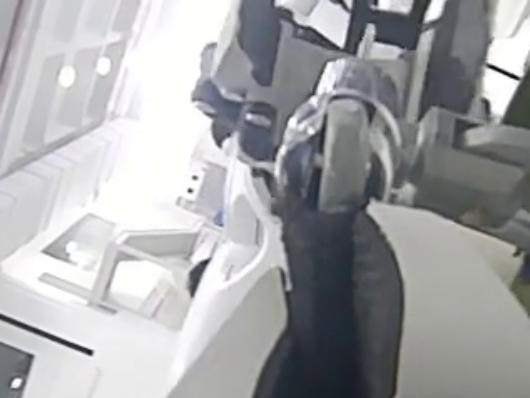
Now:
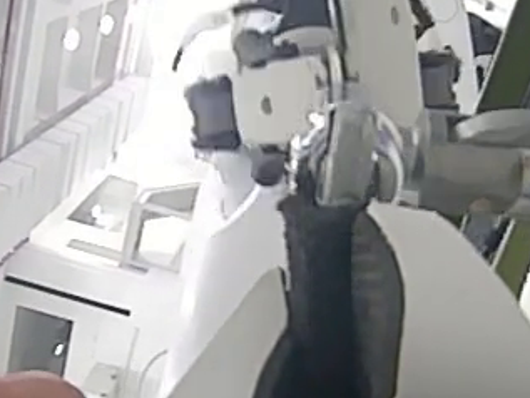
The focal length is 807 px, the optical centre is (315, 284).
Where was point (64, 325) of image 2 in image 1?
[24, 358]
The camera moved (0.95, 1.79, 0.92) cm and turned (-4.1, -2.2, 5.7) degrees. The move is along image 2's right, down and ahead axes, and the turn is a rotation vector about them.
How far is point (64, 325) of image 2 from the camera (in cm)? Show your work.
In image 1: (24, 358)
Lens distortion: small
Without the rotation = (24, 358) rotated by (4.1, 2.2, -5.7) degrees = (66, 326)
Shift in x = 66 - 64 = 2 px, too small to triangulate
Depth by eye ≈ 603.6 cm
